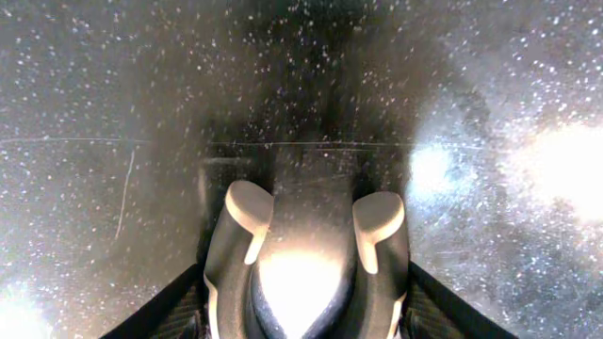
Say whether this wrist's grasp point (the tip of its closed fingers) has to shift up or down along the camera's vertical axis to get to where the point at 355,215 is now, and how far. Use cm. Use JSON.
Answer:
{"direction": "up", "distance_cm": 2.4}

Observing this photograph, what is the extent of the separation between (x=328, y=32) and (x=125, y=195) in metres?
0.068

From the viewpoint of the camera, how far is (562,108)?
0.246ft

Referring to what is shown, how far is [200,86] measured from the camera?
73 millimetres

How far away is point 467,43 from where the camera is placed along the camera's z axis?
0.069m

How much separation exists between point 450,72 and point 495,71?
1.0 cm

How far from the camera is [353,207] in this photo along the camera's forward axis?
0.082 m

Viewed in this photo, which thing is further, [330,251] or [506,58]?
[330,251]

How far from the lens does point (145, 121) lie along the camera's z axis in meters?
0.076

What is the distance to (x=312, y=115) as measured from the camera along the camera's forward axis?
0.076 metres

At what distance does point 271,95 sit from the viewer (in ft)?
0.242

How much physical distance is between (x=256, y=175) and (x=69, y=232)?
0.196 feet

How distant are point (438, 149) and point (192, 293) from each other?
7.8cm

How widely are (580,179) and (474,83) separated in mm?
44

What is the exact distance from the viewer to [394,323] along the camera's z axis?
0.082m

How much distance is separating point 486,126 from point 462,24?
0.026m

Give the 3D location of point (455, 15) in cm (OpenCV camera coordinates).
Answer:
(3.5, -3.4, 6.7)

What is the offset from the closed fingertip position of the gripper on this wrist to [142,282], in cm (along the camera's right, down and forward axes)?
(-4.9, 0.0, 0.1)

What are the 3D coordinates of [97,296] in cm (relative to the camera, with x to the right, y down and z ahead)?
(-6.5, 4.2, 10.0)

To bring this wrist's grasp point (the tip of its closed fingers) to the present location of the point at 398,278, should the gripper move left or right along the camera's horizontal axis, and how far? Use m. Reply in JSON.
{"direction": "right", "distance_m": 0.026}

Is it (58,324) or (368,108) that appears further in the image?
(58,324)

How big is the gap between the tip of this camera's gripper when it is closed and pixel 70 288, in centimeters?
7.4

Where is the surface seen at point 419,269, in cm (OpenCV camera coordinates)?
(3.6, 2.9, 8.8)

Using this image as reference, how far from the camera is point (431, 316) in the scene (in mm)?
75
